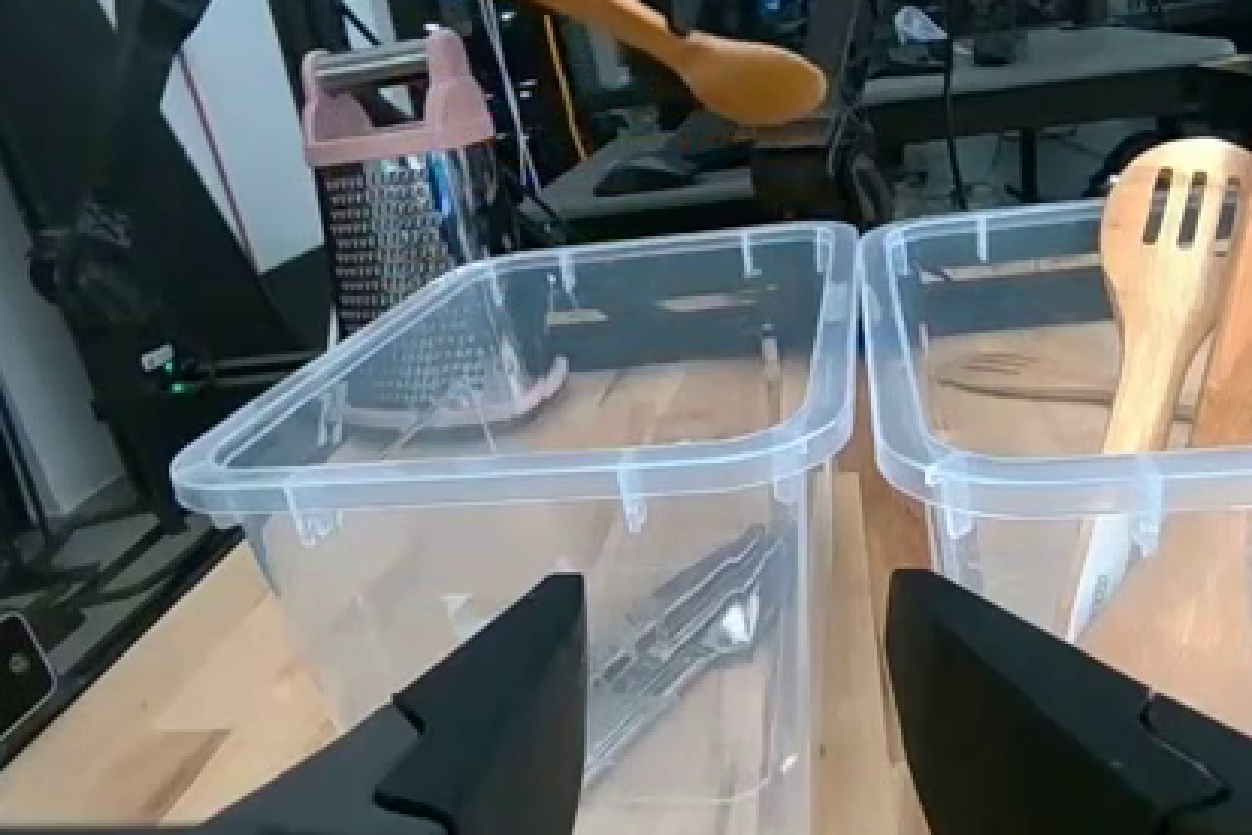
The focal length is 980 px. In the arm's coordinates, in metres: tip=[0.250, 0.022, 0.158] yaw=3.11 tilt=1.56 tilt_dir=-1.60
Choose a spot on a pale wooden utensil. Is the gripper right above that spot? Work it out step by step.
Pale wooden utensil: pixel (1174, 636)
Where the gripper would land: below the image
Error right in the image ≈ 0.091 m
Error up in the image ≈ 0.086 m
Image right, in the arm's axes = (cos(yaw), sin(yaw)) = (cos(3.11), sin(3.11)) = (-1.000, 0.032)
Image up, in the arm's axes = (-sin(yaw), cos(yaw)) = (-0.032, -1.000)
Move = error right · image right + error up · image up = 0.091 · (-1.000, 0.032) + 0.086 · (-0.032, -1.000) = (-0.094, -0.083) m
Target = tip + move = (0.250, 0.022) + (-0.094, -0.083) = (0.156, -0.061) m
Distance to move = √((-0.094)² + (-0.083)²) = 0.125 m
Lined up (within 0.02 m)? 0.125 ≥ 0.02, so no
